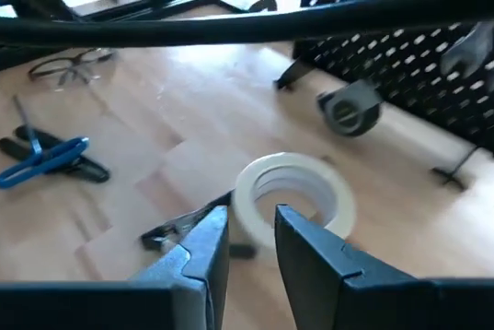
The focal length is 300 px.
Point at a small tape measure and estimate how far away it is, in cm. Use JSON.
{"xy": [349, 109], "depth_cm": 33.6}
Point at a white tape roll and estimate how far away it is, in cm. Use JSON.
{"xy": [293, 198], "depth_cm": 32.9}
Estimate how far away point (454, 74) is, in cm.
33.7
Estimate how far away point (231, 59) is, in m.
0.53
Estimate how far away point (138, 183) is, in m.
0.34
